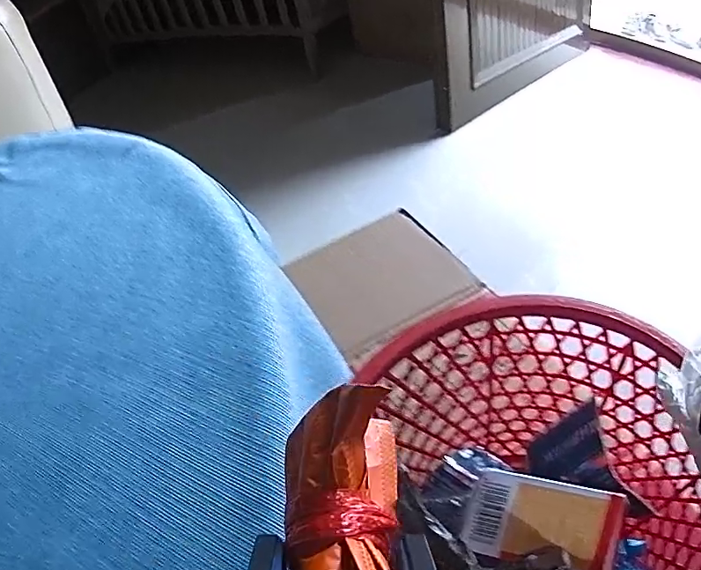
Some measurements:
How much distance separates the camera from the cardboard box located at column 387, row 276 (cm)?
49.4cm
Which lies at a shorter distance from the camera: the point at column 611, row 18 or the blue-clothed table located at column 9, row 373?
the blue-clothed table located at column 9, row 373
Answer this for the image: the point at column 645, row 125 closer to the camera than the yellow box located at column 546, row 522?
no
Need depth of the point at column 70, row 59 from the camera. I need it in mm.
2204mm
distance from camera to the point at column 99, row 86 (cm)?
230.9cm
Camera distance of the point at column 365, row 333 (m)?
0.447m
